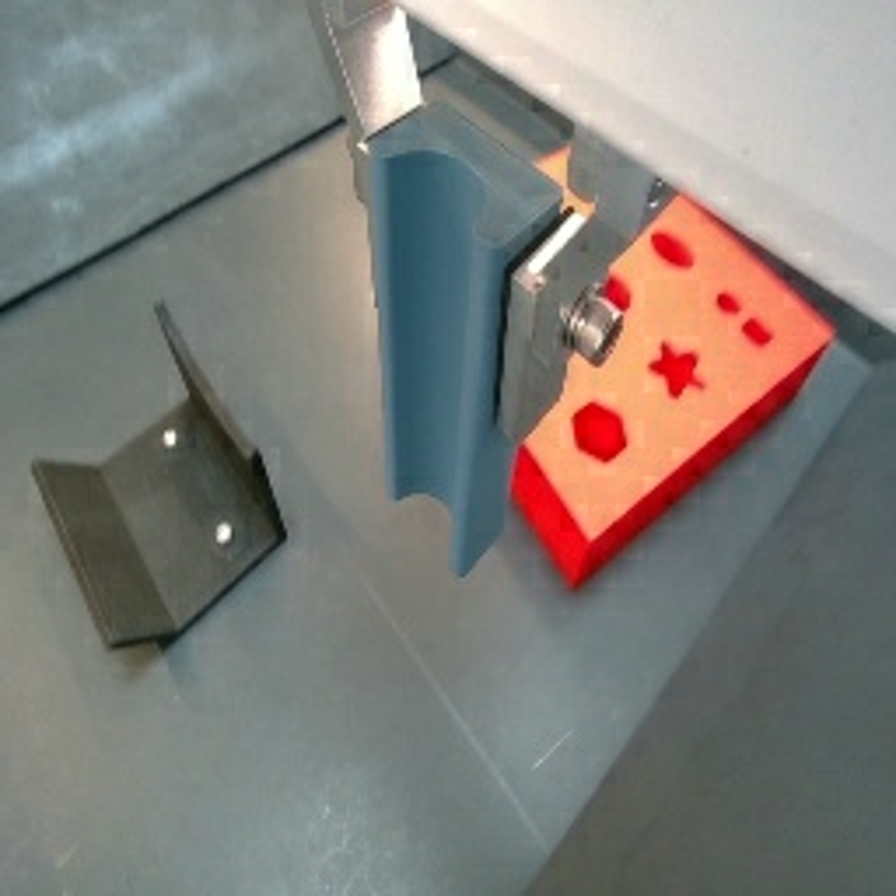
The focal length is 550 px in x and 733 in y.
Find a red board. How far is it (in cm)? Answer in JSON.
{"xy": [715, 344], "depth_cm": 37.1}
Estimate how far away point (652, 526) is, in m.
0.365
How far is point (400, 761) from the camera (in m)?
0.299
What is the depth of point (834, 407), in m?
0.412
